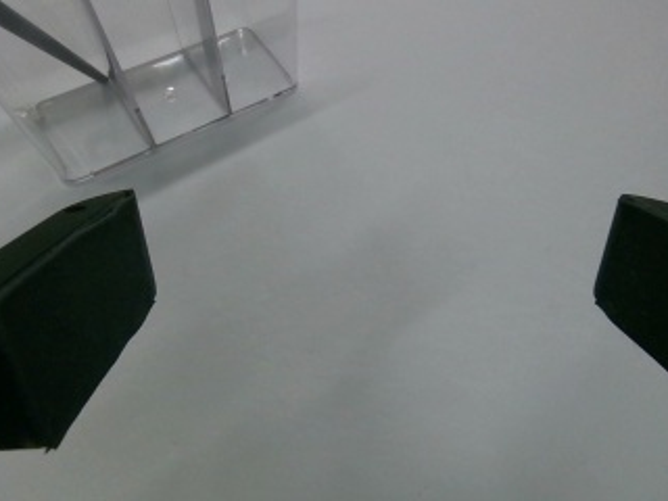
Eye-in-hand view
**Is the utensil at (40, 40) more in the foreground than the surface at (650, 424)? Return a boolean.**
true

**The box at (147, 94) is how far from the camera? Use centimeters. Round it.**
I'd say 20 centimeters.

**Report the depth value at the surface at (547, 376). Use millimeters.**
It's roughly 185 millimeters from the lens.

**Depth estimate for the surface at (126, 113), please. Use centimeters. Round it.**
I'd estimate 20 centimeters.

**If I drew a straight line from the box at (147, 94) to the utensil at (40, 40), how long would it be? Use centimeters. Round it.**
Looks like 5 centimeters.

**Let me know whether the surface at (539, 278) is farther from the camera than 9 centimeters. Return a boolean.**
true

